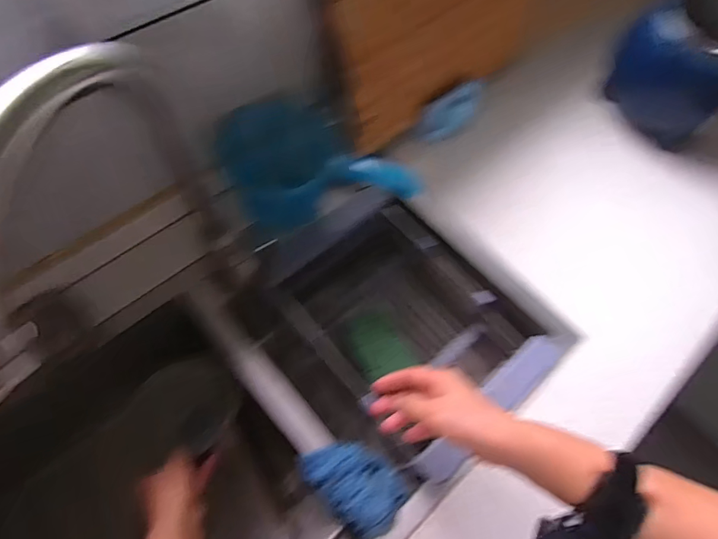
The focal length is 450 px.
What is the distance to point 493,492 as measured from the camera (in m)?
0.469

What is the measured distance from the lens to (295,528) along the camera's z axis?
0.630 metres

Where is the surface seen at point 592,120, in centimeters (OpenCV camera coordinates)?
(36.6, -23.4, 70.3)

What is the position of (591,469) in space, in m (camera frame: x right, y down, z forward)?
(0.171, 0.147, 0.330)

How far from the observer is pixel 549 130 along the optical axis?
729mm

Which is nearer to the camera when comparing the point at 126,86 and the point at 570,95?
the point at 126,86

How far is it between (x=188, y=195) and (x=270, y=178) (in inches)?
4.55

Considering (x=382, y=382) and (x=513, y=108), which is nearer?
(x=382, y=382)

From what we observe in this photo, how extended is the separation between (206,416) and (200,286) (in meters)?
0.169

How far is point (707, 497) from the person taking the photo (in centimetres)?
30.4

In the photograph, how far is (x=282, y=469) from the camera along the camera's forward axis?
0.660 meters

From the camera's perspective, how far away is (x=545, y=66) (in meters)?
0.705

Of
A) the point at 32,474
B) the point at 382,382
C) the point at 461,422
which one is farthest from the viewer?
the point at 32,474

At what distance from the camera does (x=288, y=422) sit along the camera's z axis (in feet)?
1.634

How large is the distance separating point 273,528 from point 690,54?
34.87 inches

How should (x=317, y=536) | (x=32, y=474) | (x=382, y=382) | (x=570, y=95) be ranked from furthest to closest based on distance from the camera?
(x=570, y=95) > (x=317, y=536) > (x=32, y=474) > (x=382, y=382)

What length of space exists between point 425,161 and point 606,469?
57.1 cm

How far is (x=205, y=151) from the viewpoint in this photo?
56.3cm

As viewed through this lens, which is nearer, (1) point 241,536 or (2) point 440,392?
(2) point 440,392

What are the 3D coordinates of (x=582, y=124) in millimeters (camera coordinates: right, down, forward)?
(352, -228, 707)

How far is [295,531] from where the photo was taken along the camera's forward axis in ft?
2.061

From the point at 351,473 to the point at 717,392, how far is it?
49.46 inches

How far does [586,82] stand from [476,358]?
460mm
